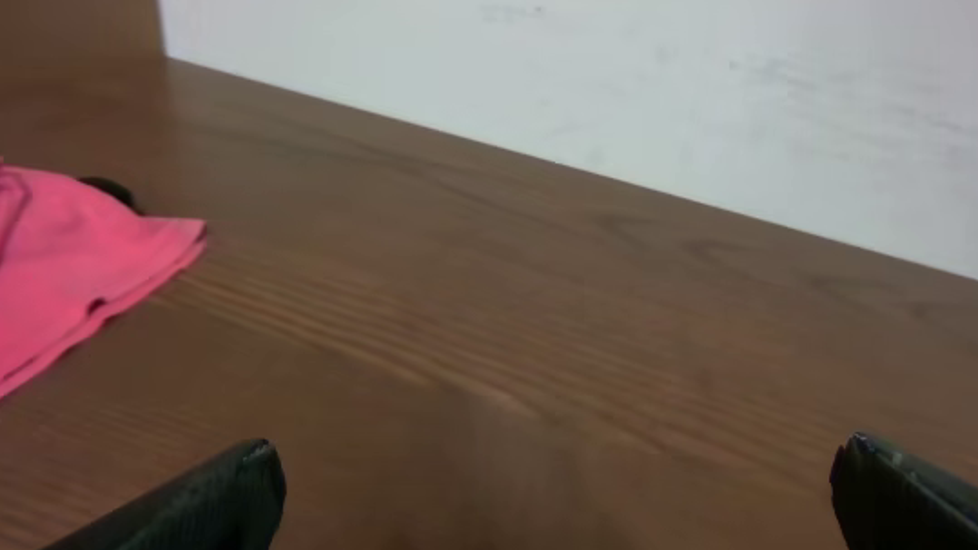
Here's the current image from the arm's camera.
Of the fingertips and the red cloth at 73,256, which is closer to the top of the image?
The red cloth at 73,256 is closer to the top edge than the fingertips.
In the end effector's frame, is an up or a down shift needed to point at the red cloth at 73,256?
Go down.
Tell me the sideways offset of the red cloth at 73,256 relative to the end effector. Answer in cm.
Roughly 28.0 cm to the left.
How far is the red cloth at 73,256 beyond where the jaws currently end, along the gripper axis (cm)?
About 23.0 cm.
